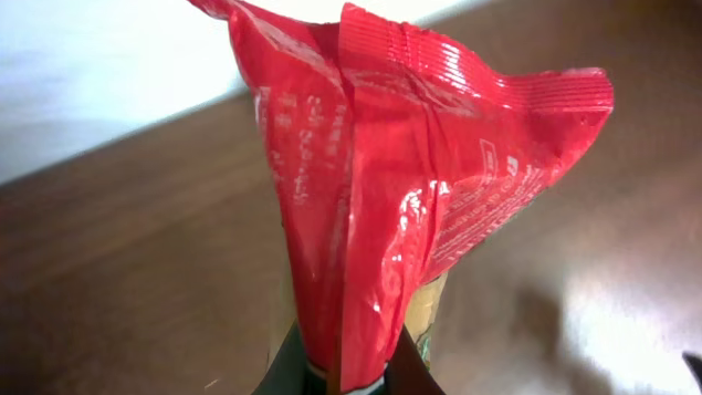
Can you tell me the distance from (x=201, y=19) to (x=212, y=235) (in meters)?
0.269

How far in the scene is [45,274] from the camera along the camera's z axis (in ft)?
1.491

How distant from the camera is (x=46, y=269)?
1.497 feet

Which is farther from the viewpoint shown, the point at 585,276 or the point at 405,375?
the point at 585,276

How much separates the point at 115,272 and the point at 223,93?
0.293 meters

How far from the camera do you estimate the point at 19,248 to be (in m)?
0.461

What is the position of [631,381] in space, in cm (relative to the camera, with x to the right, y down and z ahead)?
(37.9, 24.7, 47.7)

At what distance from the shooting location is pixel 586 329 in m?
0.492

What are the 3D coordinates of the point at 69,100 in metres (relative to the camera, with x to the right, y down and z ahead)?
(-0.334, -0.115, 0.422)

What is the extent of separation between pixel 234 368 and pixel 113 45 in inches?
15.71

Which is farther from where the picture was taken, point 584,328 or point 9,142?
point 584,328

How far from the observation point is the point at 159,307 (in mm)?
455

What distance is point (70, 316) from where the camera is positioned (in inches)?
17.40

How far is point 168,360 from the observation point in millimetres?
437

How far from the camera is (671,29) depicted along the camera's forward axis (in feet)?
2.236

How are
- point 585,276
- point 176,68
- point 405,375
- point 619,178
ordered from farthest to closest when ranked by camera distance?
point 619,178
point 585,276
point 176,68
point 405,375

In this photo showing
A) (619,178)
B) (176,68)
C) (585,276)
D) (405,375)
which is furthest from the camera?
(619,178)

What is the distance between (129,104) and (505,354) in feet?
1.971

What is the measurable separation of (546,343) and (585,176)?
268 mm

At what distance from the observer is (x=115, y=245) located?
0.473 m

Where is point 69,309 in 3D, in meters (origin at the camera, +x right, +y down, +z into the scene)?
(-0.353, 0.140, 0.445)

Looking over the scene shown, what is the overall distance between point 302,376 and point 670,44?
916mm

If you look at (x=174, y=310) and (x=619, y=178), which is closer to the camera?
(x=174, y=310)
